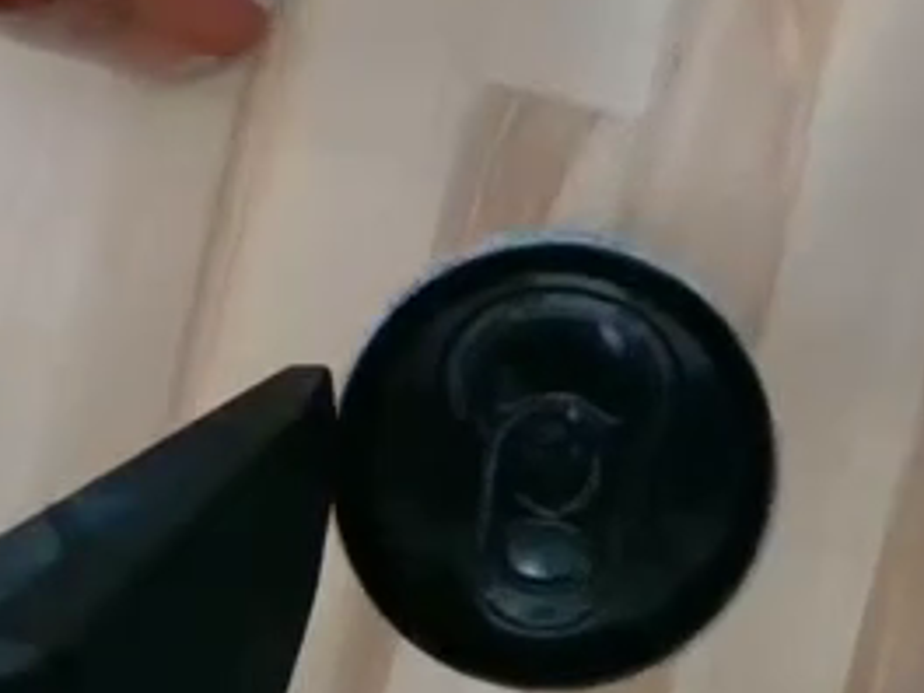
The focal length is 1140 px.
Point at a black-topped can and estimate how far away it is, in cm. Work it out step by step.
Pixel: (554, 453)
Edges: (554, 243), (554, 687)
Span in the image = 687 − 243 = 444 px
Physical span ≈ 5.0 cm
Distance from the camera = focal length × physical span / span in the image = 1140 × 5.0 / 444 = 12.8 cm
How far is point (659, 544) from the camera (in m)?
0.127
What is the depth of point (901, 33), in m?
0.291
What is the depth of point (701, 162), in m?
0.291
